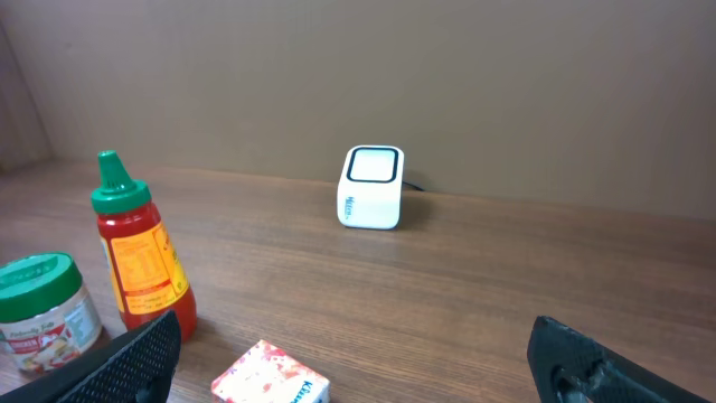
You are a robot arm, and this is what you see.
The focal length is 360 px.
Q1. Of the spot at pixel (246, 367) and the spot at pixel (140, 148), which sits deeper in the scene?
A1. Of the pair the spot at pixel (246, 367) and the spot at pixel (140, 148), the one farther out is the spot at pixel (140, 148).

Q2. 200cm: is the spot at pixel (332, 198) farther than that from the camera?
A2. nope

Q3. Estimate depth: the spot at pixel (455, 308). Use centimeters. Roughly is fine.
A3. The distance from the camera to the spot at pixel (455, 308) is 37cm.

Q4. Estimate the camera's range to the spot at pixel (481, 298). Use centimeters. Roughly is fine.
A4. The distance from the camera to the spot at pixel (481, 298) is 39cm.

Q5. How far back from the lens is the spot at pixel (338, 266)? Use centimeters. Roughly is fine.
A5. The z-distance from the camera to the spot at pixel (338, 266) is 45cm.

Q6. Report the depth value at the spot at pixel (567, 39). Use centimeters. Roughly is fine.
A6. In camera coordinates, the spot at pixel (567, 39) has a depth of 49cm.

